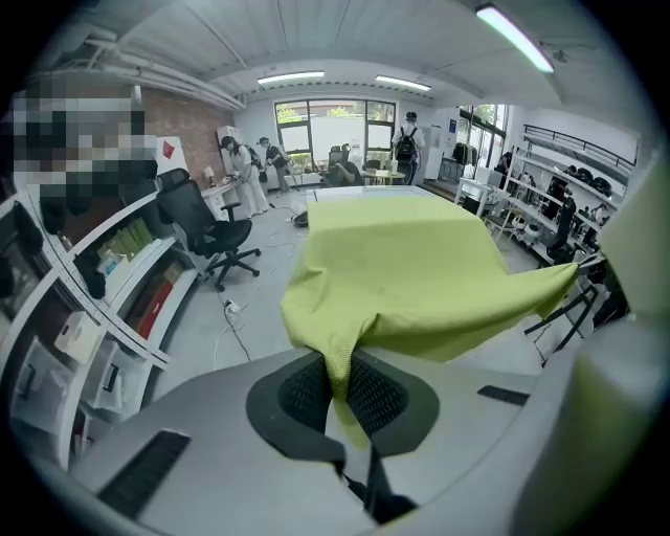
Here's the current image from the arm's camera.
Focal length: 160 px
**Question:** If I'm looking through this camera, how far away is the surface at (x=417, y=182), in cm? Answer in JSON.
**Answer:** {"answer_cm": 646.5}

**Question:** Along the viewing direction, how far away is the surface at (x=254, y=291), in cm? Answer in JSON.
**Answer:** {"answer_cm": 195.6}

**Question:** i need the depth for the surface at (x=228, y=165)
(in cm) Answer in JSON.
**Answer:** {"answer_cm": 398.1}

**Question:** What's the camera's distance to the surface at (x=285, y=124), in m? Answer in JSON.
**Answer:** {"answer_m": 5.122}

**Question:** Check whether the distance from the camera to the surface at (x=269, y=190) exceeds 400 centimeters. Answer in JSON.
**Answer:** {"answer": true}

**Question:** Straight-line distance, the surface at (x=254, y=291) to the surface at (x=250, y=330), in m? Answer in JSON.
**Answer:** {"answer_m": 0.573}

